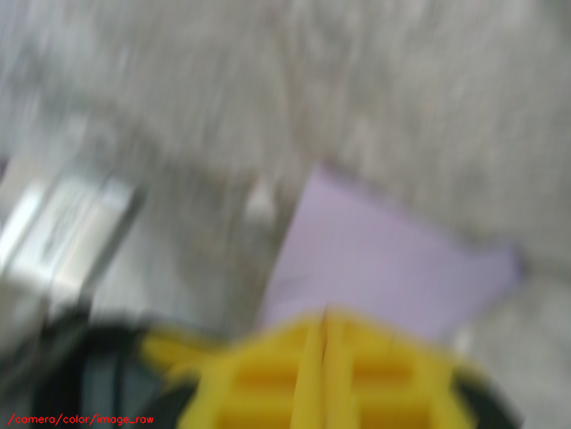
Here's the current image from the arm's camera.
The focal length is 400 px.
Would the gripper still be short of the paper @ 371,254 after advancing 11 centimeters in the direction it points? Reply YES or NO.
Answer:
NO.
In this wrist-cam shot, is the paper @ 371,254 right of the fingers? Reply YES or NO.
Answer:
YES.
